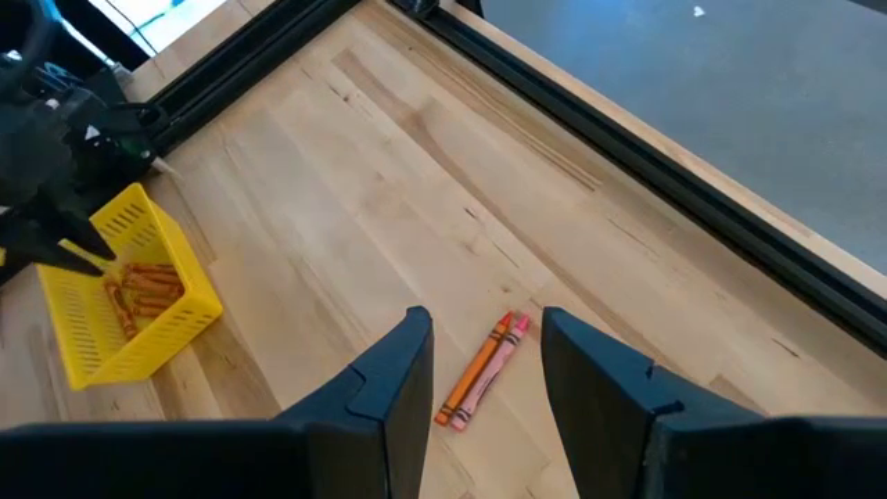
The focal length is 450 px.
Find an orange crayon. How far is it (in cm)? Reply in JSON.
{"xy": [488, 348], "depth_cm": 31.6}
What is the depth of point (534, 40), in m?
1.623
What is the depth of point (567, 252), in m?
0.334
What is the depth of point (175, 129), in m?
0.491
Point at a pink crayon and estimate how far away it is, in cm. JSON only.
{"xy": [466, 409], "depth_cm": 30.6}
